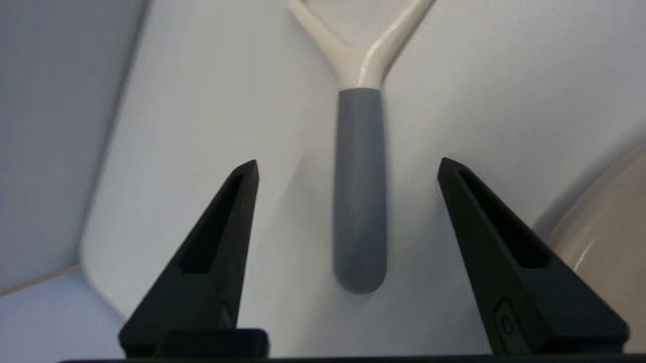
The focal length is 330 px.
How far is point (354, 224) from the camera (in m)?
0.137
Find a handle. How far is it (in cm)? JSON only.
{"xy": [360, 173], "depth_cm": 13.6}
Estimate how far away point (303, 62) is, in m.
0.154
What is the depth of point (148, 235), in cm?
21.4
